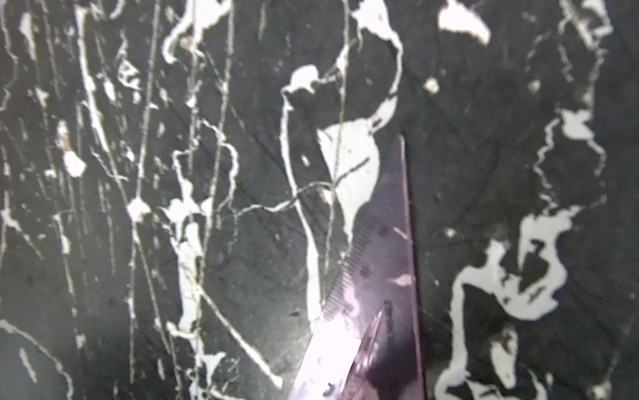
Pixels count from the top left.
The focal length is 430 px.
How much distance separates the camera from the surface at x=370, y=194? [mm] 90 mm from the camera.
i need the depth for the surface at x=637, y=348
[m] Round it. 0.07 m or so.
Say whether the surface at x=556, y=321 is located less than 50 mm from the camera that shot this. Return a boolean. False
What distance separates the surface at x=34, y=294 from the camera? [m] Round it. About 0.14 m from the camera.
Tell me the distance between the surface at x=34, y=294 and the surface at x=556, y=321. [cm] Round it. Around 14 cm, point to point.
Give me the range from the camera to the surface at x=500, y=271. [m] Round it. The camera is 0.08 m from the surface at x=500, y=271.
